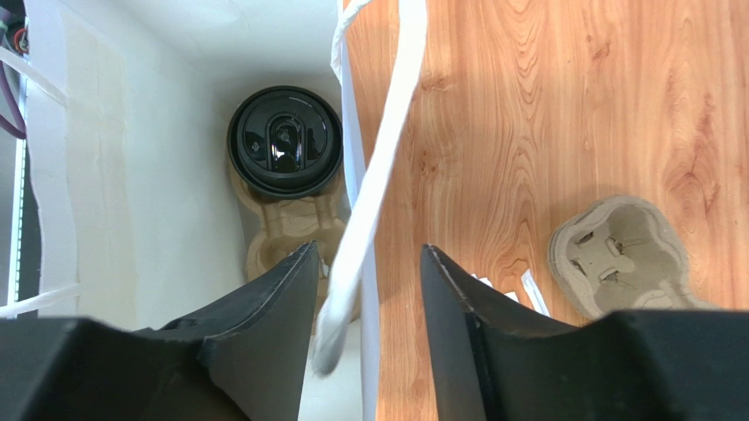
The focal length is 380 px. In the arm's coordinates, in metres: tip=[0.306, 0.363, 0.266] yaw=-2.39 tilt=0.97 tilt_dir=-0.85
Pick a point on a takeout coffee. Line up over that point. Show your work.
Takeout coffee: pixel (287, 140)
Where the gripper would land: (363, 246)
Error right in the picture ≈ -0.062 m
Error up in the picture ≈ 0.086 m
Picture right, in the arm's axes = (cos(yaw), sin(yaw)) = (cos(-2.39), sin(-2.39)) = (-0.731, -0.683)
Picture up, in the arm's axes = (-sin(yaw), cos(yaw)) = (0.683, -0.731)
Move = error right × picture right + error up × picture up = -0.062 × (-0.731, -0.683) + 0.086 × (0.683, -0.731) = (0.104, -0.021) m
Target = tip + move = (0.306, 0.363) + (0.104, -0.021) = (0.410, 0.342) m
Length of the move = √(0.104² + (-0.021)²) = 0.106 m
Lined up before the move (within 0.02 m)? 0.106 ≥ 0.02, so no
